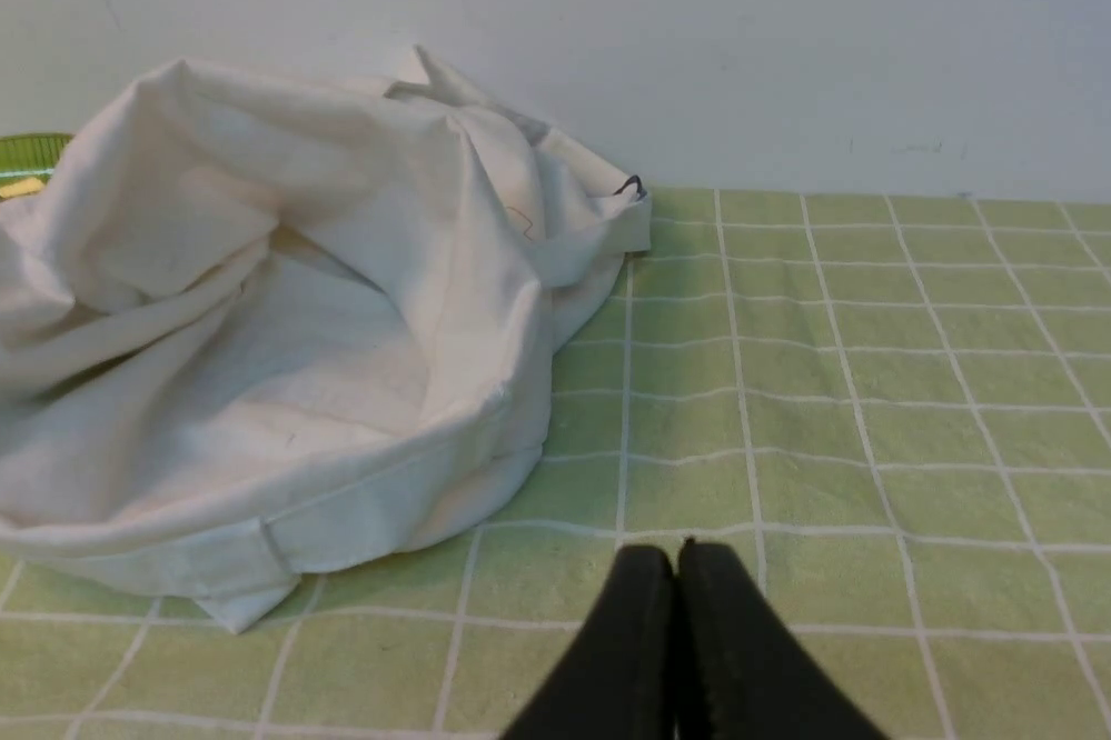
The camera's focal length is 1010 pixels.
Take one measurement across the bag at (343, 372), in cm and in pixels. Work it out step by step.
True size: about 17.8 cm
Edge pixels: (6, 201), (533, 468)
Size in pixels = sqrt((533 - 6)^2 + (468 - 201)^2) = 591 px
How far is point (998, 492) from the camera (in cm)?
35.2
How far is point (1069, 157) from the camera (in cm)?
52.5
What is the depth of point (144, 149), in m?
0.317
